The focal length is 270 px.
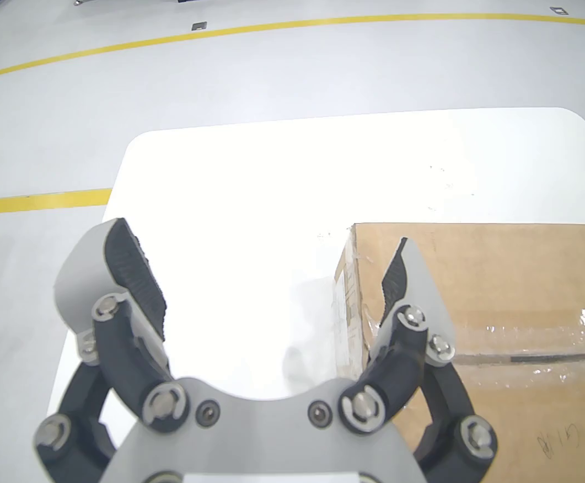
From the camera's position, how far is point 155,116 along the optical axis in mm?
1438

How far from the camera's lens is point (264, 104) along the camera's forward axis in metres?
1.467

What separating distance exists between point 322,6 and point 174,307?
101.45 inches

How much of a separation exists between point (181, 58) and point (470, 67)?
1.905 metres

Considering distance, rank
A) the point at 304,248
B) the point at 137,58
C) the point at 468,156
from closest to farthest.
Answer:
the point at 304,248, the point at 468,156, the point at 137,58

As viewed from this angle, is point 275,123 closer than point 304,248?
No

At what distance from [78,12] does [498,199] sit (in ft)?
11.916

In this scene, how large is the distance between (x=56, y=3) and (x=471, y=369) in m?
4.253

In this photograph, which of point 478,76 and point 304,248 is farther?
point 478,76

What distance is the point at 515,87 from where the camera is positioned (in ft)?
5.097

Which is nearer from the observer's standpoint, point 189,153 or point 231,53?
point 189,153

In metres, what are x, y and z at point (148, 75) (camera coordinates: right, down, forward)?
(-0.975, -1.123, 1.612)

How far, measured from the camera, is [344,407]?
0.205ft

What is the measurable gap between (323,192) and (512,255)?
0.959ft

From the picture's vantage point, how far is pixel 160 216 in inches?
17.96

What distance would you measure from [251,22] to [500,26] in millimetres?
1894

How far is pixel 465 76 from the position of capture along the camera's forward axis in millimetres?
1588

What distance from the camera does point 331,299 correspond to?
0.399 m

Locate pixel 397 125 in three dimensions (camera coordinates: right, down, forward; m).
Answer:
(0.215, -0.236, 0.541)

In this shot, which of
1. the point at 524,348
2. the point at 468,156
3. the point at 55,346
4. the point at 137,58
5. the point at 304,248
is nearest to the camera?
the point at 524,348

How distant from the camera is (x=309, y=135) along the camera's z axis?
53.3cm

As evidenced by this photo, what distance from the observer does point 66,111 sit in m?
1.478

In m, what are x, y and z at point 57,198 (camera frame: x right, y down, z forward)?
(-1.202, -0.217, 1.195)
